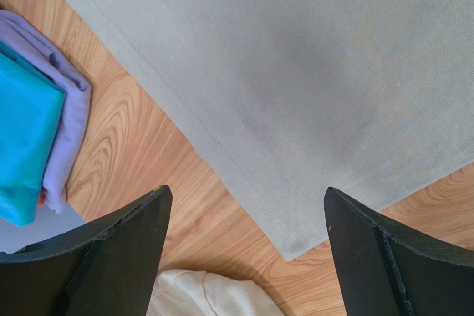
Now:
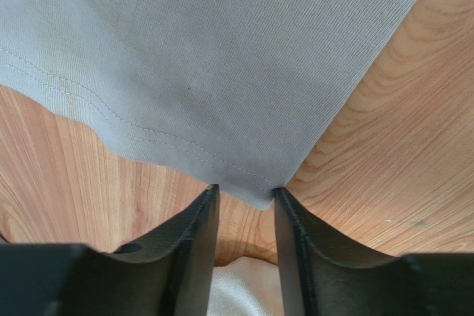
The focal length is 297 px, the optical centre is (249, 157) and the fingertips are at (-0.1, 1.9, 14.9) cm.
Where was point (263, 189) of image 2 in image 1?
[289, 241]
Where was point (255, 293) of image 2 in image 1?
[253, 305]
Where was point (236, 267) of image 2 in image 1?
[245, 284]
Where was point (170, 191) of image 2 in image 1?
[229, 220]
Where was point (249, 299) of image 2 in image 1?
[248, 307]
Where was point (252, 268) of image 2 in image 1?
[255, 289]
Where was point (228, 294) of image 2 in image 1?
[236, 299]
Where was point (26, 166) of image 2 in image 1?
[141, 163]
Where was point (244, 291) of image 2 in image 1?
[247, 301]
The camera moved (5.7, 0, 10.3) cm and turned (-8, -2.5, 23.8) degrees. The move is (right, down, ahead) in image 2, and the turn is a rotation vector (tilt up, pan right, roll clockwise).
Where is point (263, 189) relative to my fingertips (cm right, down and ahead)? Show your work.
Same point in image 1: (289, 241)
Lens distortion: small
With the camera's turn undone = (289, 241) rotated by (8, 2.5, -23.8) degrees = (323, 174)
Shift in x = 323 − 263 = 60 px
Pixels from centre = 323 − 249 = 74 px
Depth = (focal length × move right − pixels from centre × move ahead) / shift = (297 × 5.7 − 74 × 10.3) / 60 = (1692.9 − 762.2) / 60 = 930.7 / 60 = 15.5 cm
Right of the camera = (x − centre x) × depth / focal length = (263 − 249) × 15.5 / 297 = 0.7 cm
Down from the camera = (y − centre y) × depth / focal length = (189 − 157) × 15.5 / 297 = 1.7 cm
From the fingertips = (right, down, depth) − fingertips = (0.7, 1.7, 15.5) − (-0.1, 1.9, 14.9) = (0.8, -0.2, 0.6) cm
Would the fingertips close on that exact spot? maybe
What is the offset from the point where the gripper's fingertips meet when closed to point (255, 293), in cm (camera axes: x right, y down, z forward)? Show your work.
Same point in image 1: (253, 305)
Lens distortion: small
With the camera's turn undone = (253, 305) rotated by (8, 2.5, -23.8) degrees = (313, 242)
Shift in x = 313 − 255 = 58 px
Pixels from centre = 313 − 249 = 64 px
Depth = (focal length × move right − pixels from centre × move ahead) / shift = (297 × 5.7 − 64 × 10.3) / 58 = (1692.9 − 659.2) / 58 = 1033.7 / 58 = 17.8 cm
Right of the camera = (x − centre x) × depth / focal length = (255 − 249) × 17.8 / 297 = 0.4 cm
Down from the camera = (y − centre y) × depth / focal length = (293 − 157) × 17.8 / 297 = 8.2 cm
From the fingertips = (right, down, depth) − fingertips = (0.4, 8.2, 17.8) − (-0.1, 1.9, 14.9) = (0.5, 6.3, 2.9) cm
Would the fingertips close on that exact spot? no
